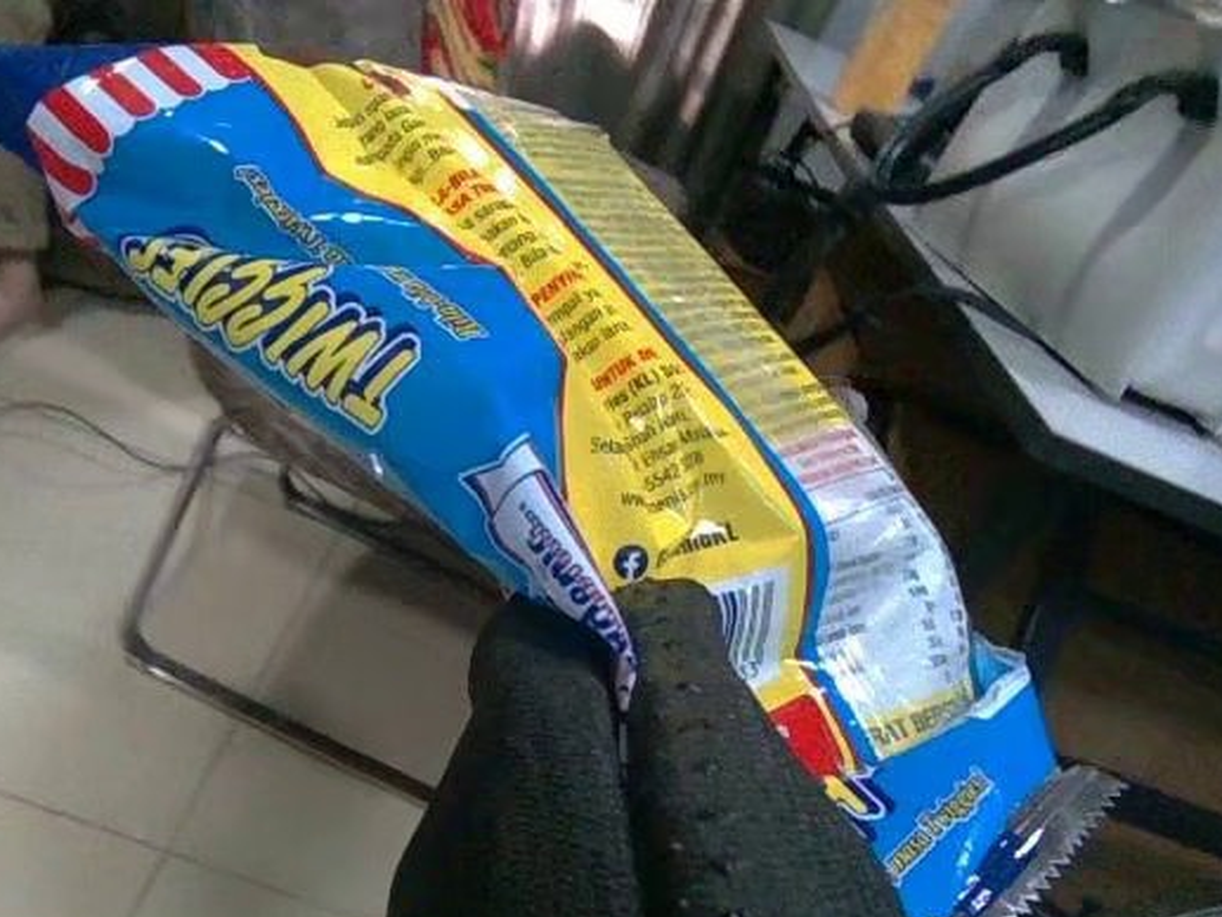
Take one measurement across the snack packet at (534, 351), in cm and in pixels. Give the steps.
True span ~ 14.6 cm
Opposite edges: (168, 45), (1071, 800)
Apparent span = sqrt((1071 - 168)**2 + (800 - 45)**2) = 1177 px
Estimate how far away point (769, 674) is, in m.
0.12
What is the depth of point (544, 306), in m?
0.11
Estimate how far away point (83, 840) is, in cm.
85.5
